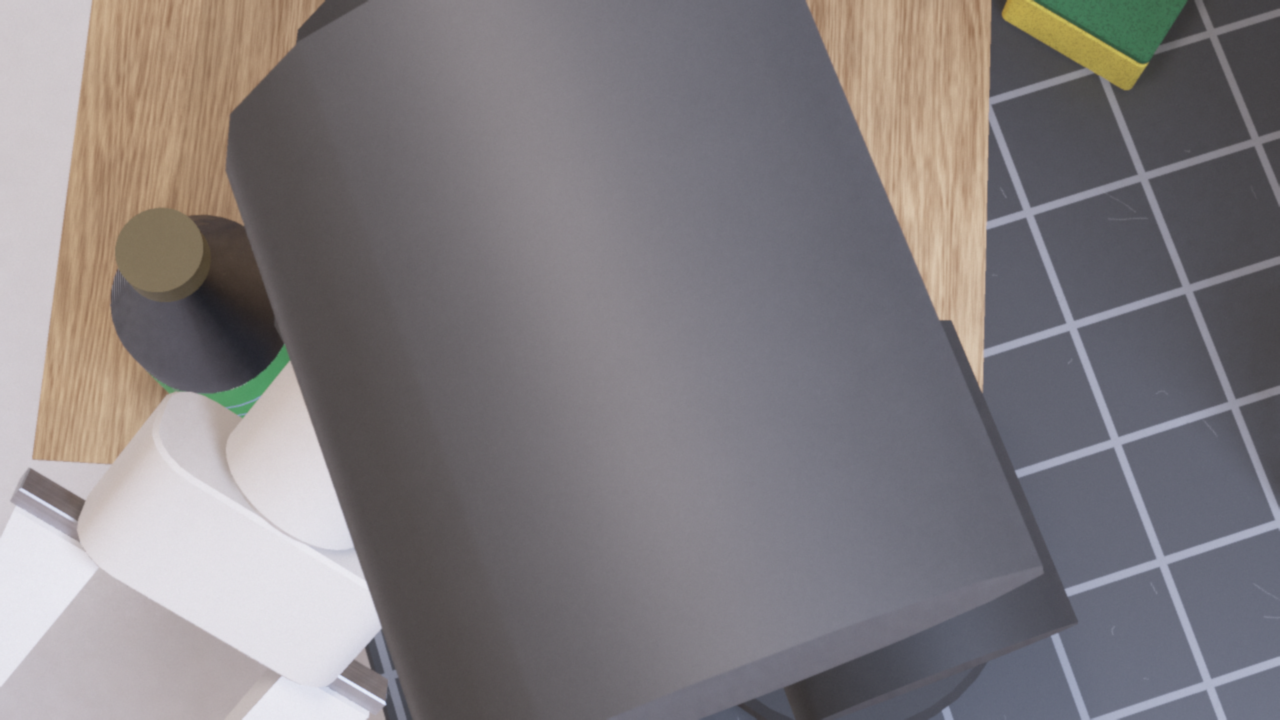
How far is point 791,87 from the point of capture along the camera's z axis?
319mm

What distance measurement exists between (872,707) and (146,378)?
13.52 inches

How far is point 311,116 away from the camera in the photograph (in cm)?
31.5

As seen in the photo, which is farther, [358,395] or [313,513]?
[313,513]

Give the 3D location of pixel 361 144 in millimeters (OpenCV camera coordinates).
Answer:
(-42, -32, 309)

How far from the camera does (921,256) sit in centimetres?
91.0

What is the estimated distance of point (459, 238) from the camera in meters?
0.301

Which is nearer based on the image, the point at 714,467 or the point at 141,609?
the point at 714,467

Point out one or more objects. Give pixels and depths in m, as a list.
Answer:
- bottle (196, 307): 0.720 m

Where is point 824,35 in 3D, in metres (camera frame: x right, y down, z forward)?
(0.084, -0.148, 0.934)

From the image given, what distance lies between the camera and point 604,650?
0.288 meters

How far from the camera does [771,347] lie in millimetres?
296

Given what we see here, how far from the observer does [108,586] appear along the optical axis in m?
1.654

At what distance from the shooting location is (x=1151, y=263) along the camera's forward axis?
0.911 meters

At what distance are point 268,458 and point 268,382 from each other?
0.227 metres

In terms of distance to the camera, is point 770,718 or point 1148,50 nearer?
point 770,718

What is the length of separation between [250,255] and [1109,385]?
1.255ft

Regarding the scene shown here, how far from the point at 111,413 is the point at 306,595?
0.340 m
